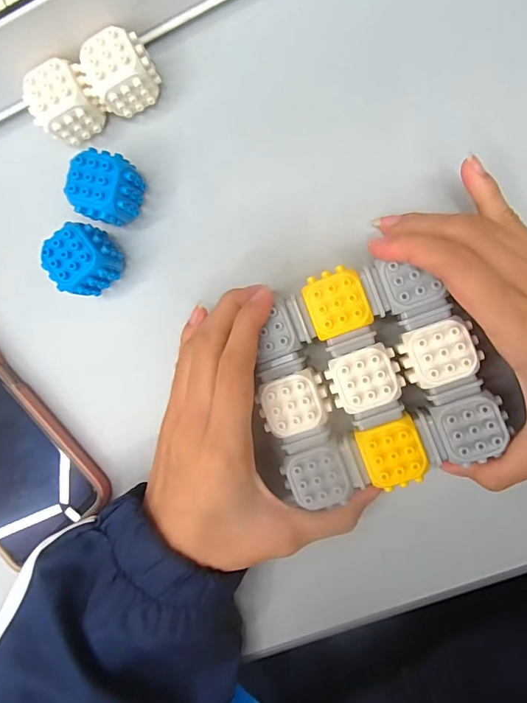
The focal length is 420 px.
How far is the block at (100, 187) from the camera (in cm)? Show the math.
Edge pixels: (65, 178), (144, 197)
Physical size ~ 4.8 cm
Apparent size = sqrt((144 - 65)**2 + (197 - 178)**2) = 81 px
Depth = focal length * physical size / apparent size = 420 * 4.8 / 81 = 24.9 cm
